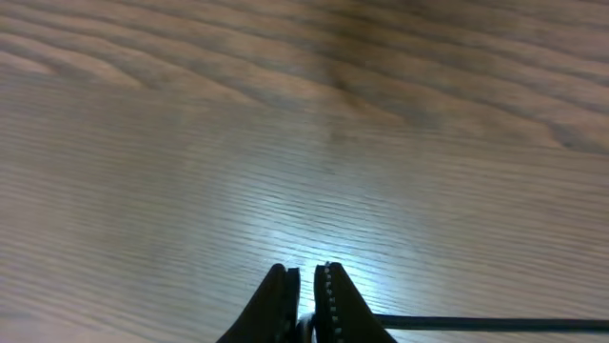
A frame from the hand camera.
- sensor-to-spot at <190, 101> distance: 191 mm.
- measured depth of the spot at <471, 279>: 190 mm.
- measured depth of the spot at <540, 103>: 168 mm.
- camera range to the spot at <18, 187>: 217 mm.
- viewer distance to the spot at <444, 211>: 185 mm.
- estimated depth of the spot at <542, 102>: 168 mm.
